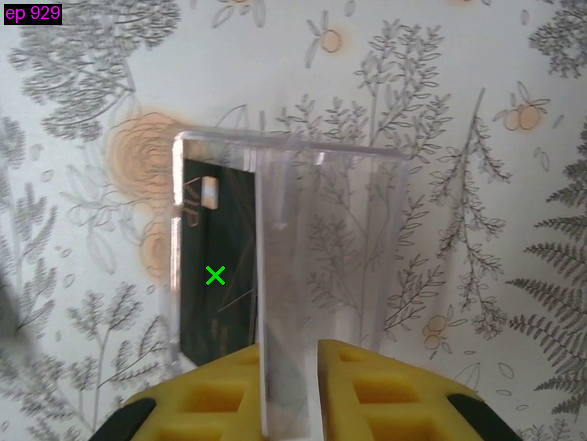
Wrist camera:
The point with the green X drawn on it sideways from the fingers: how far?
left by 1.3 in
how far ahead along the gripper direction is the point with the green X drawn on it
2.2 in
